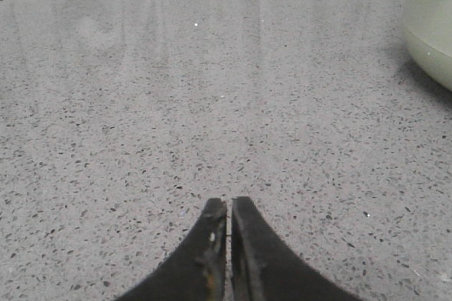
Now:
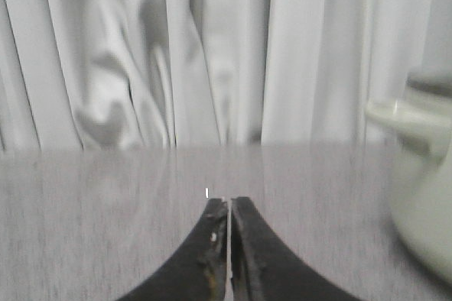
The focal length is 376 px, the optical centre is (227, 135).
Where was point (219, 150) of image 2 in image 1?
out of view
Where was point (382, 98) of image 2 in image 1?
out of view
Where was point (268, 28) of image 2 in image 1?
out of view
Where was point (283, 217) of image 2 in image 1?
[280, 45]
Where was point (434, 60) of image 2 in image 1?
out of view
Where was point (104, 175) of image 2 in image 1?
[80, 8]
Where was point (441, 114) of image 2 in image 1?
out of view
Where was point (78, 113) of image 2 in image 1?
out of view
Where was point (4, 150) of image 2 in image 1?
out of view
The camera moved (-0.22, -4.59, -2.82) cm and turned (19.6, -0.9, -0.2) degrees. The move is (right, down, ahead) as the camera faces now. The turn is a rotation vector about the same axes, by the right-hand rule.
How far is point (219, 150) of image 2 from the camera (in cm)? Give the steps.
In image 1: out of view, so can't triangulate
Depth ≈ 63.3 cm
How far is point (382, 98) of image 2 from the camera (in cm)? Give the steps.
In image 1: out of view, so can't triangulate
Depth ≈ 64.6 cm
